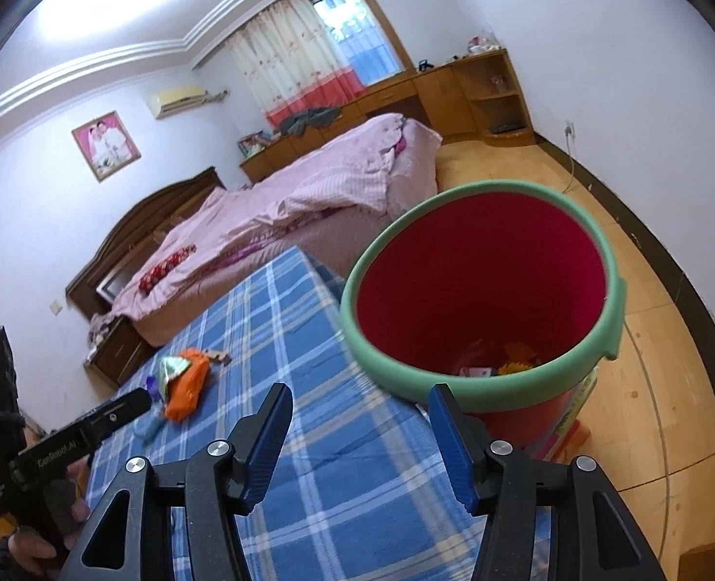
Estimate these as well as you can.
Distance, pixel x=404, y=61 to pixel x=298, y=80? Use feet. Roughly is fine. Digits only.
4

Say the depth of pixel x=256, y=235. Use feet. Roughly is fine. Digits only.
3

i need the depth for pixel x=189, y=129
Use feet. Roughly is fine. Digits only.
9

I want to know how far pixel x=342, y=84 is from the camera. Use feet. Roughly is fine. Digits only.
9

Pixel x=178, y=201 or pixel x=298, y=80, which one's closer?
pixel x=178, y=201

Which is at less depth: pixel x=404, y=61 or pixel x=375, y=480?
pixel x=375, y=480

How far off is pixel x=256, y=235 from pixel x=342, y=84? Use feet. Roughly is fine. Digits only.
9

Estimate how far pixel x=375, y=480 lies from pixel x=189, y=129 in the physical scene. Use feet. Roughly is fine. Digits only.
12

